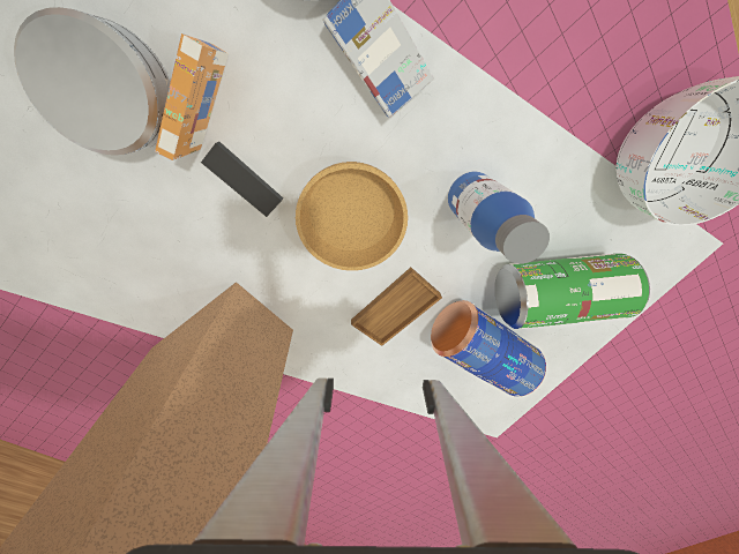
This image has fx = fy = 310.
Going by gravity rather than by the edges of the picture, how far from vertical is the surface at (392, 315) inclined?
approximately 90 deg
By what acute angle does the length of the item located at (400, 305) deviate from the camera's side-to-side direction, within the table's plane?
approximately 46 deg
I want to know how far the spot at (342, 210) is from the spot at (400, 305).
approximately 0.128 metres
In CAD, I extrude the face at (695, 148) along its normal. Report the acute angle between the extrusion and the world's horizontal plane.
approximately 90 deg
